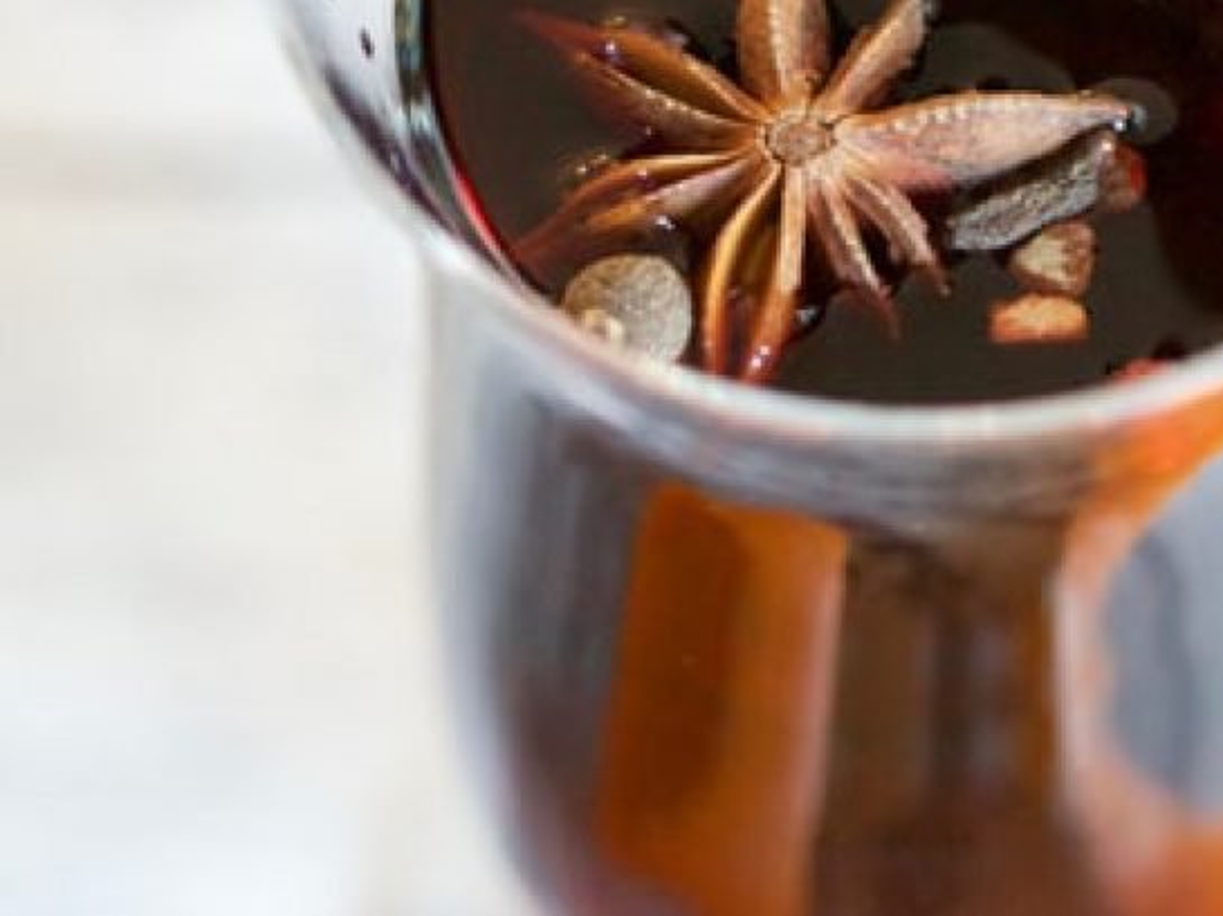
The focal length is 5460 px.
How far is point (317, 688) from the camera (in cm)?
33.3
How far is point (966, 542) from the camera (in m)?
0.245
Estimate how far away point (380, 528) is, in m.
0.338
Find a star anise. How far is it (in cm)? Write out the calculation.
Pixel: (793, 142)
Opposite edges: (537, 232), (1125, 106)
Size in pixels = sqrt((1125 - 537)^2 + (232 - 106)^2) = 601 px
True size: about 2.8 cm
Distance from the camera = focal length * true size / size in pixels = 5460 * 2.8 / 601 = 25.4 cm
